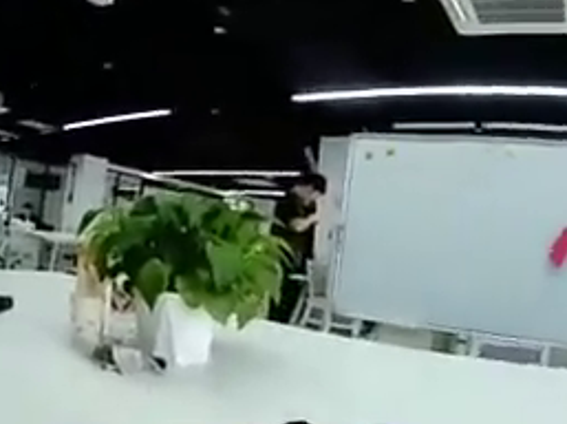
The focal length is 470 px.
physical length of the plant at x=204, y=248 ... 0.38m.
viewer distance to the plant at x=204, y=248 ... 0.73m.
camera range to the whiteboard at x=453, y=219 ... 1.35m.
point-to-point distance the plant at x=204, y=248–the whiteboard at x=453, y=219 ... 0.90m.
